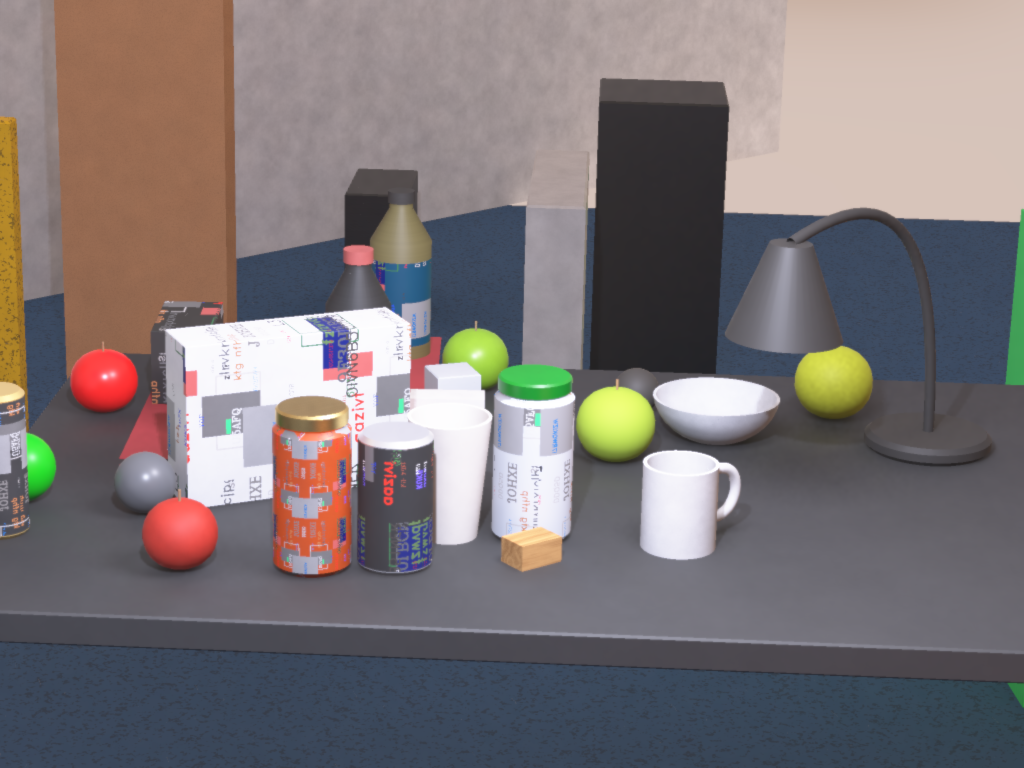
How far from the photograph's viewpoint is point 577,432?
235.8 centimetres

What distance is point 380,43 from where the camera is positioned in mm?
6559

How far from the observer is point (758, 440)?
7.990ft

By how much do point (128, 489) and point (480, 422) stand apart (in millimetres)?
327

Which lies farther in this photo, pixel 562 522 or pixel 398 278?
pixel 398 278

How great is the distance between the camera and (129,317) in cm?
487.9

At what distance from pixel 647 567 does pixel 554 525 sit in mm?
95

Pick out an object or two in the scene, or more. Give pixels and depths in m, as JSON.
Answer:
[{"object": "bowl", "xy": [715, 408], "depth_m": 2.486}, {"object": "block", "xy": [531, 549], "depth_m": 2.078}]

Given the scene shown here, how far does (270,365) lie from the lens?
86.44 inches

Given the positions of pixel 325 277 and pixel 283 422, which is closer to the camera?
pixel 283 422

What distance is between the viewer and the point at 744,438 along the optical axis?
7.894 feet

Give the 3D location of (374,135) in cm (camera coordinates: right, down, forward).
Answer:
(-38.3, -69.3, 662.2)

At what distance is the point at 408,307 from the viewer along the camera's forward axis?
104.54 inches

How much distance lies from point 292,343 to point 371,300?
19.3cm

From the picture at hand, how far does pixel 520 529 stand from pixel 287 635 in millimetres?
264

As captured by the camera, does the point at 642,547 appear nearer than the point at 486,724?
Yes

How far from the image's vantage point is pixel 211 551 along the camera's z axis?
2.06 metres

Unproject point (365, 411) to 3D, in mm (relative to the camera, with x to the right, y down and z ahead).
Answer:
(-139, 26, 2251)
